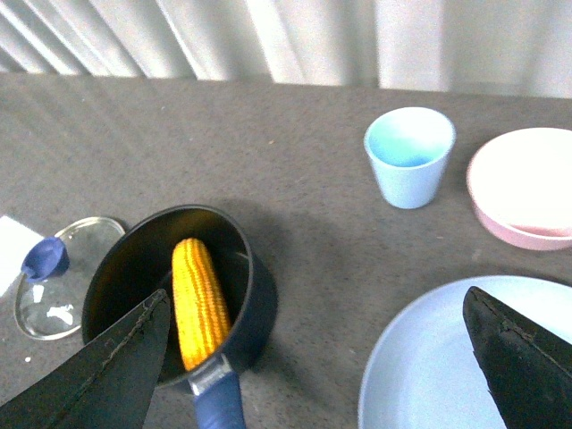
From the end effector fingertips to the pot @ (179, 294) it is 11 in.
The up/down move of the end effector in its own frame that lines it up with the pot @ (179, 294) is 7 in down.
